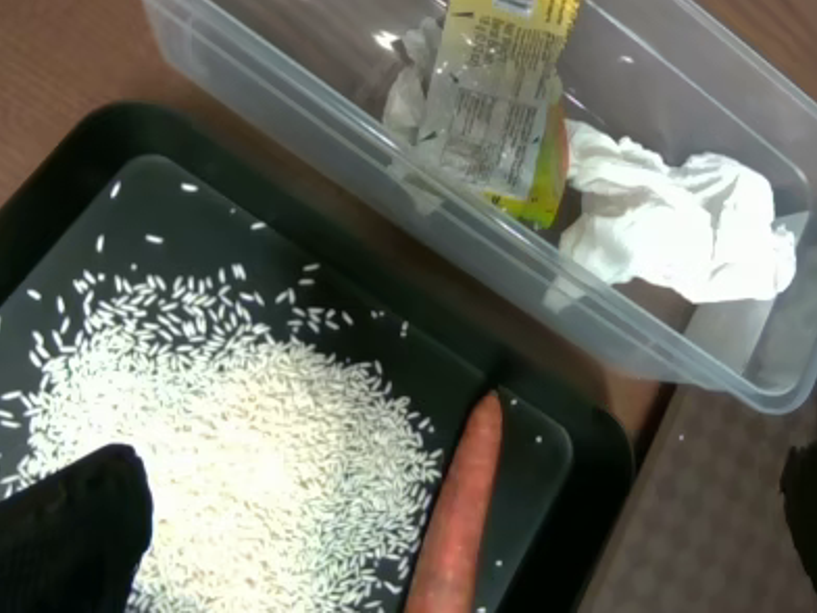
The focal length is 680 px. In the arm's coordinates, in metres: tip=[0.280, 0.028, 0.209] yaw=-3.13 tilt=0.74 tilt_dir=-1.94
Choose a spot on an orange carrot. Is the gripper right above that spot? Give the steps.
Orange carrot: at (432, 578)
Where the gripper would land: (300, 417)
Gap right in the picture ≈ 0.055 m
Gap up in the picture ≈ -0.064 m
Picture right, in the arm's axes = (cos(yaw), sin(yaw)) = (cos(-3.13), sin(-3.13)) = (-1.000, -0.012)
Picture up, in the arm's axes = (-sin(yaw), cos(yaw)) = (0.012, -1.000)
Move = gap right × picture right + gap up × picture up = 0.055 × (-1.000, -0.012) + (-0.064) × (0.012, -1.000) = (-0.056, 0.063) m
New position = tip + move = (0.280, 0.028) + (-0.056, 0.063) = (0.224, 0.091) m
Distance to move = √((-0.056)² + 0.063²) = 0.084 m
Lined up (within 0.02 m)? 0.084 ≥ 0.02, so no
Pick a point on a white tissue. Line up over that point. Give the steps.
White tissue: at (674, 228)
Where the gripper would land: (300, 417)
Gap right in the picture ≈ 0.155 m
Gap up in the picture ≈ 0.085 m
Picture right, in the arm's axes = (cos(yaw), sin(yaw)) = (cos(-3.13), sin(-3.13)) = (-1.000, -0.012)
Picture up, in the arm's axes = (-sin(yaw), cos(yaw)) = (0.012, -1.000)
Move = gap right × picture right + gap up × picture up = 0.155 × (-1.000, -0.012) + 0.085 × (0.012, -1.000) = (-0.154, -0.087) m
New position = tip + move = (0.280, 0.028) + (-0.154, -0.087) = (0.126, -0.059) m
Distance to move = √((-0.154)² + (-0.087)²) = 0.177 m
Already lined up (within 0.02 m)? 0.177 ≥ 0.02, so no
